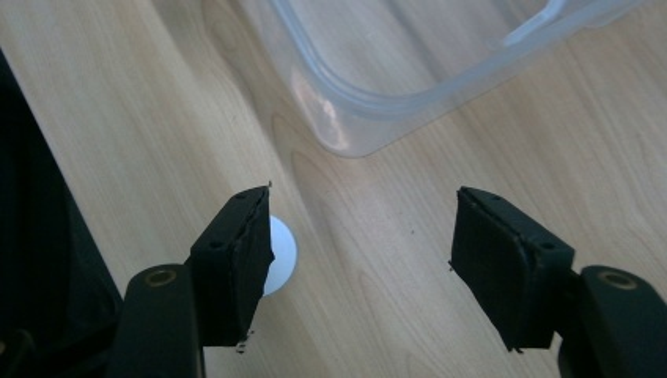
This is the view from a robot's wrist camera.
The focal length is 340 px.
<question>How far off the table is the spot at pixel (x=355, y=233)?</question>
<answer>0 millimetres</answer>
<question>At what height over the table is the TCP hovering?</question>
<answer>109 millimetres</answer>
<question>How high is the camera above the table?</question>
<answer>220 millimetres</answer>
